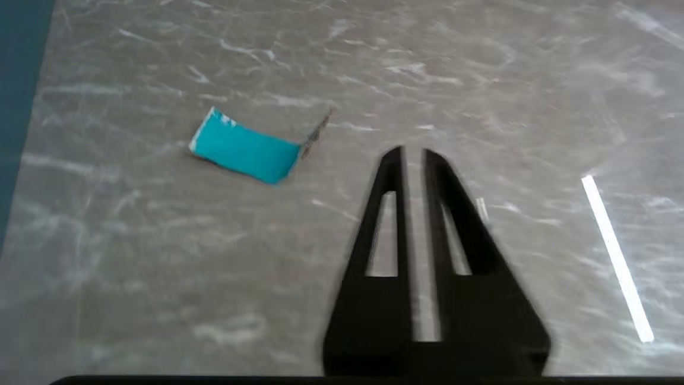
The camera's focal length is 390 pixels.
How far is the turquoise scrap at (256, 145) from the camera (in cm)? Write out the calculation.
True size: about 9.0 cm
Endpoints: (190, 144), (310, 147)
Size in pixels = sqrt((310 - 190)^2 + (147 - 144)^2) = 120 px
Depth = focal length * true size / size in pixels = 390 * 9.0 / 120 = 29.2 cm
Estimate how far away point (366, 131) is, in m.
0.340
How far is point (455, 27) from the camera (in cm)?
43.7
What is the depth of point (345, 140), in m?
0.330
